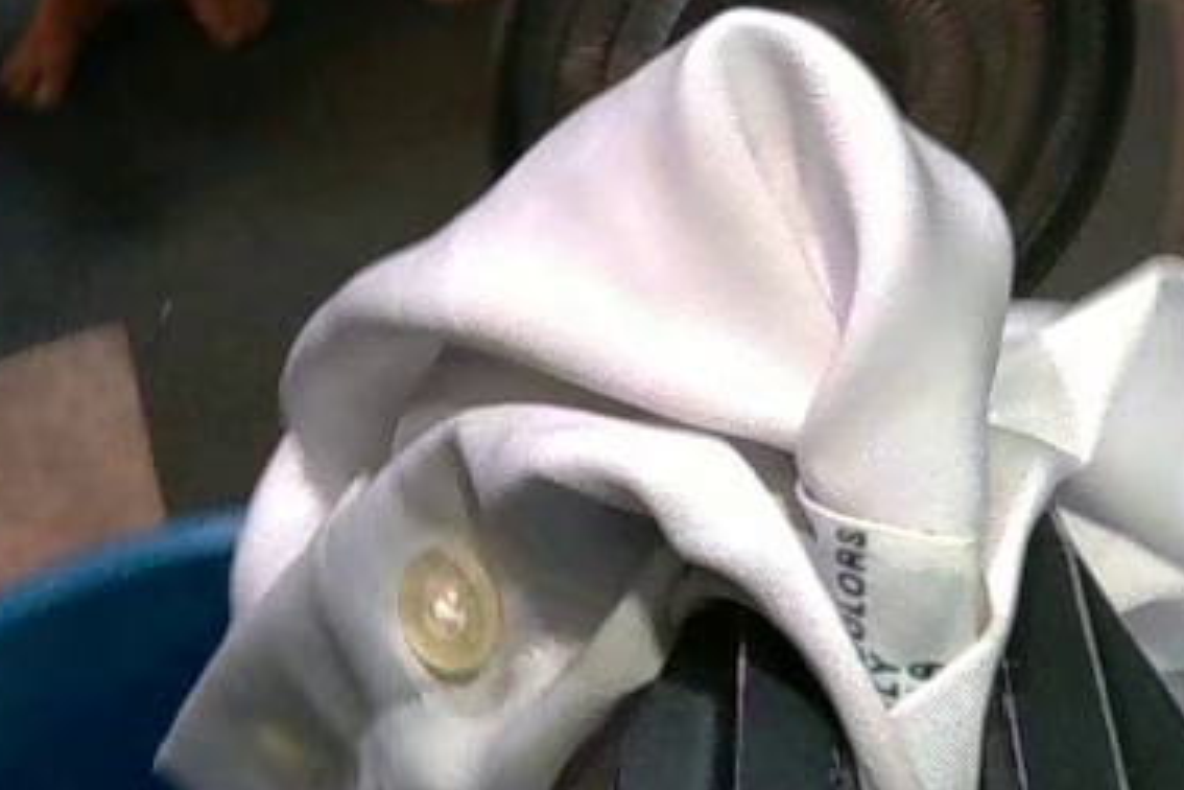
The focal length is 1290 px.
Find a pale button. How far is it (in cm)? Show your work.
Location: (449, 612)
Opposite edges: (449, 553), (449, 678)
Apparent span = 678 - 553 = 125 px
True span ≈ 1.1 cm
Depth = focal length * true span / apparent span = 1290 * 1.1 / 125 = 11.4 cm
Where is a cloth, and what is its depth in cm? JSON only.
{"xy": [721, 355], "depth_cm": 9.2}
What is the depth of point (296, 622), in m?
0.129
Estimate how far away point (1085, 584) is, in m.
0.088
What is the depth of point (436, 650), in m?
0.107
